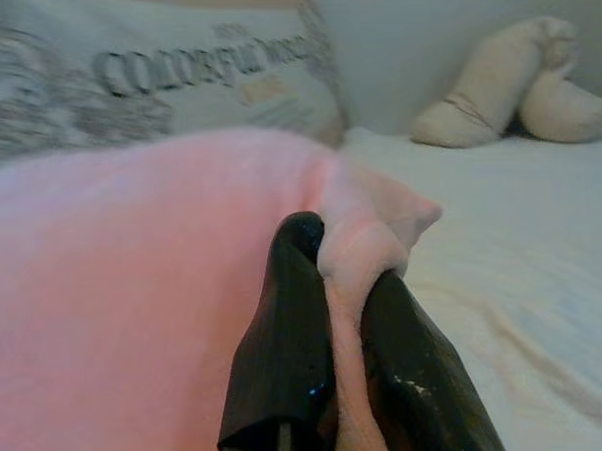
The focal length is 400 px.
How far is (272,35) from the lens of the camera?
880mm

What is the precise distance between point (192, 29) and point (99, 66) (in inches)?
8.94

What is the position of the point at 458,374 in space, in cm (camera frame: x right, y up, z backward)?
(2.3, -2.2, -5.9)

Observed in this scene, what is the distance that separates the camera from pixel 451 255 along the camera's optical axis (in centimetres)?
54.9

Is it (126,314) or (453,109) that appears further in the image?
(453,109)

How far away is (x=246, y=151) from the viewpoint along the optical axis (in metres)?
0.14

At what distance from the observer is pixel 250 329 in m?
0.07

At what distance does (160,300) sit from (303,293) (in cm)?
5.1

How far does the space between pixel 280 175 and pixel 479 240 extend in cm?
52.9

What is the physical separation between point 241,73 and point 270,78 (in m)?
0.10

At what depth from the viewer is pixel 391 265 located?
0.07 meters

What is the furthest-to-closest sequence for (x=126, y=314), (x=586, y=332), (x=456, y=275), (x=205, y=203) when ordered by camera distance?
(x=456, y=275) → (x=586, y=332) → (x=205, y=203) → (x=126, y=314)

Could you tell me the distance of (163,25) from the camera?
2.008ft

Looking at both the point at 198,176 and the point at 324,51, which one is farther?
the point at 324,51

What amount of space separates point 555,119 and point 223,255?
3.516 ft

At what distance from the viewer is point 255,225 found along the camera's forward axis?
11.9cm

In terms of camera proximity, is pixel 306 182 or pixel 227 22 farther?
pixel 227 22

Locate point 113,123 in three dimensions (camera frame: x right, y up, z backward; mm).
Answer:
(-236, 128, -497)

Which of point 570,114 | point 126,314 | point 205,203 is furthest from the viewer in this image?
point 570,114

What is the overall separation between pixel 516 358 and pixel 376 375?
1.253 ft

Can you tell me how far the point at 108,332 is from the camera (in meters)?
0.10

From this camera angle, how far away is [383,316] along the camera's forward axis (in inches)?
2.51

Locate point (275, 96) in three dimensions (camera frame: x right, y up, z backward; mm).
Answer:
(-55, 275, -843)
